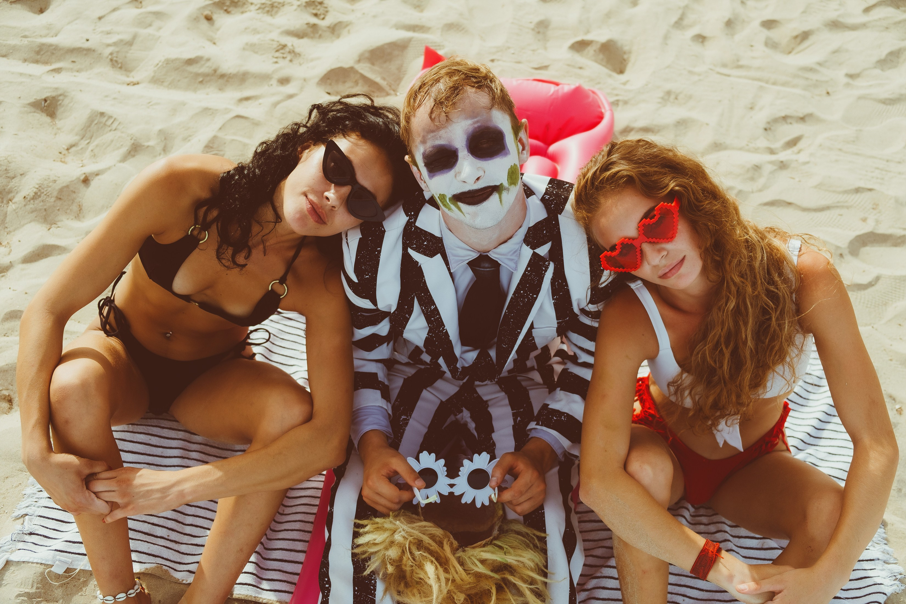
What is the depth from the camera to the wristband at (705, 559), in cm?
145.5
